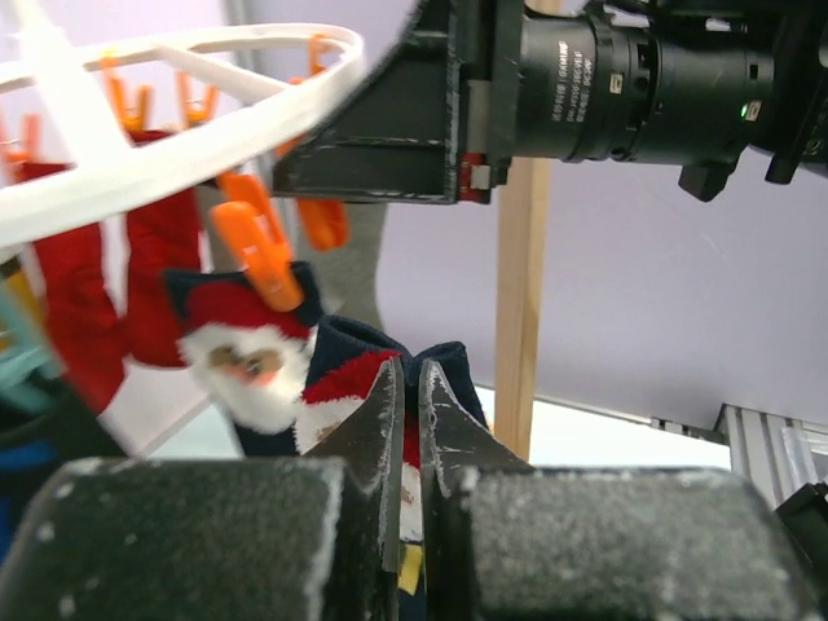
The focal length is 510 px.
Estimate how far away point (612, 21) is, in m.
0.205
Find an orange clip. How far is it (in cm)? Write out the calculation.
Location: (263, 251)
Endpoints: (233, 253), (281, 231)
Apparent size = sqrt((281 - 233)^2 + (253 - 231)^2) = 53 px
True size ≈ 2.2 cm
Distance from the camera = focal length * true size / apparent size = 510 * 2.2 / 53 = 21.2 cm
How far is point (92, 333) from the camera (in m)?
0.421
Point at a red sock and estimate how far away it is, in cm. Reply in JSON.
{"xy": [82, 317], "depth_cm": 41.1}
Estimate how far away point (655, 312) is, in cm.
68.1
